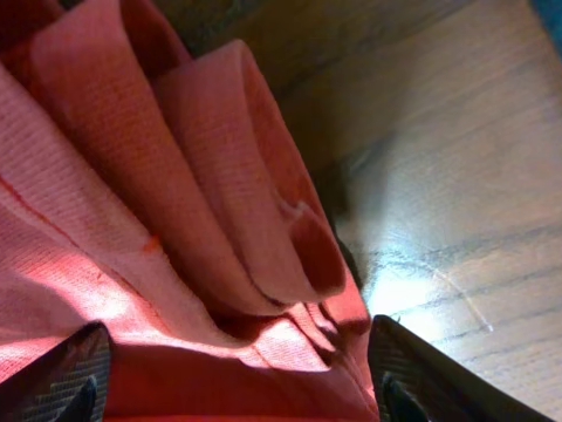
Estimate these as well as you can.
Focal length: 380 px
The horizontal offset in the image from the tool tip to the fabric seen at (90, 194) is 0.023 meters to the left.
